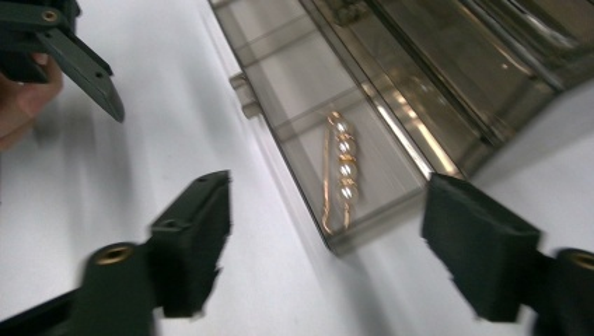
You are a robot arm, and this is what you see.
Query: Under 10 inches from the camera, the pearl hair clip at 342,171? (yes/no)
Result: yes
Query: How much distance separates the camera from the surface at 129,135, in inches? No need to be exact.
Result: approximately 9 inches
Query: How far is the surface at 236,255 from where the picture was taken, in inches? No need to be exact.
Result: approximately 7 inches
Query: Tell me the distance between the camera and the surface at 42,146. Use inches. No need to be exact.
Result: approximately 9 inches
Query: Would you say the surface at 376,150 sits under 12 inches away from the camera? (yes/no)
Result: yes
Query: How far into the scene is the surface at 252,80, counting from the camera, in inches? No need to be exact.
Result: approximately 9 inches
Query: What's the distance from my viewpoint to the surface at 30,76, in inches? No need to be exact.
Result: approximately 6 inches
